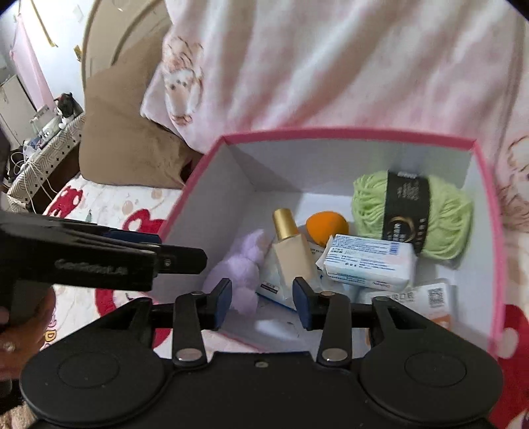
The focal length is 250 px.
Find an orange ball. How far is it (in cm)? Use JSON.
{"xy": [322, 225], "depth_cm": 23.4}
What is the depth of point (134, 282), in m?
0.119
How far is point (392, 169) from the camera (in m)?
0.202
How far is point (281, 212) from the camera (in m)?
0.254
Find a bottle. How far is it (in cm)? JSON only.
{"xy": [294, 256], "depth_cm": 21.3}
